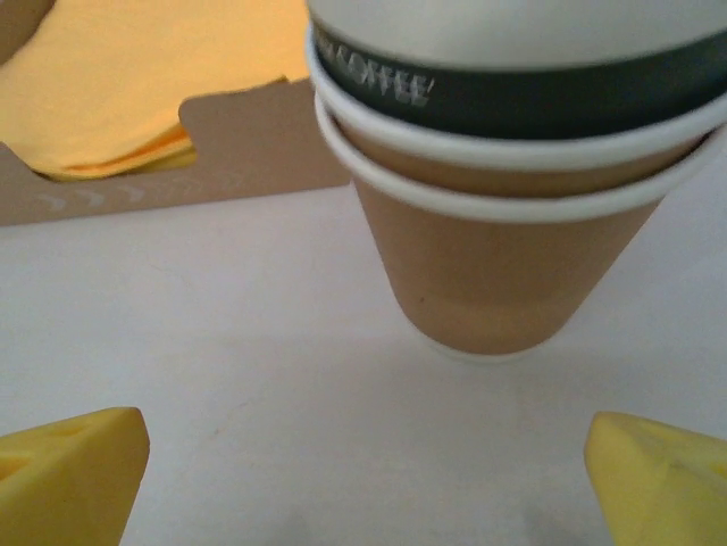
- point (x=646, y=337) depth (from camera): 15.0 centimeters.
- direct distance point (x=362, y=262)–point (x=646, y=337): 10.6 centimeters.
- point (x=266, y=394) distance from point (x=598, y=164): 12.9 centimeters.
